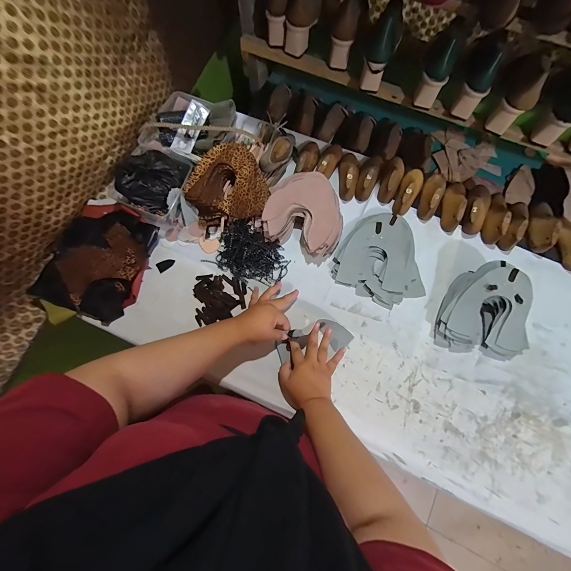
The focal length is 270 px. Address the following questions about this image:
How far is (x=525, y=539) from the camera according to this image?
44.18 inches

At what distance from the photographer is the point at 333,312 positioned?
63.3cm

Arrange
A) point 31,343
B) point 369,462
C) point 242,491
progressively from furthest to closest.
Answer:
point 31,343, point 369,462, point 242,491

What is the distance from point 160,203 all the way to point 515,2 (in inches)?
29.64

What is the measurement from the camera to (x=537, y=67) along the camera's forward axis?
21.47 inches

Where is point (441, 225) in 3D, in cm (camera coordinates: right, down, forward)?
(39.5, -15.3, 69.0)

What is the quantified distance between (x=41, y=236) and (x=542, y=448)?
1168mm

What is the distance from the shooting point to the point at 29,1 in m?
0.423

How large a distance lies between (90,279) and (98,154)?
0.302 metres

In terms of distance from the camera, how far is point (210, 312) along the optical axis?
0.620 meters

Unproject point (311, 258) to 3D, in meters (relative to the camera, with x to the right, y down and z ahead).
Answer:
(0.063, -0.067, 0.668)

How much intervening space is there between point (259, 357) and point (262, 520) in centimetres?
40.0

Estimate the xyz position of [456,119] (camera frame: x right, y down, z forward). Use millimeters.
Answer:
(416, -404, 662)

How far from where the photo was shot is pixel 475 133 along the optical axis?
0.952 meters

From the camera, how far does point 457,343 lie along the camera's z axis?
599 mm

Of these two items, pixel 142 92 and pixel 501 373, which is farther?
pixel 142 92

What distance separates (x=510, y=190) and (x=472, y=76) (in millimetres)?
437

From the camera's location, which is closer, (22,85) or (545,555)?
(22,85)

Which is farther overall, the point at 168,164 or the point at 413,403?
the point at 168,164

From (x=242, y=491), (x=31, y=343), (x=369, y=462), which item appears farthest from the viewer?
(x=31, y=343)

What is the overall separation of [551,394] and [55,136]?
1.152 m

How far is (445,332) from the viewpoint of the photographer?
59.3 cm

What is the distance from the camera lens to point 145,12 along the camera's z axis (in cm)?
60.2
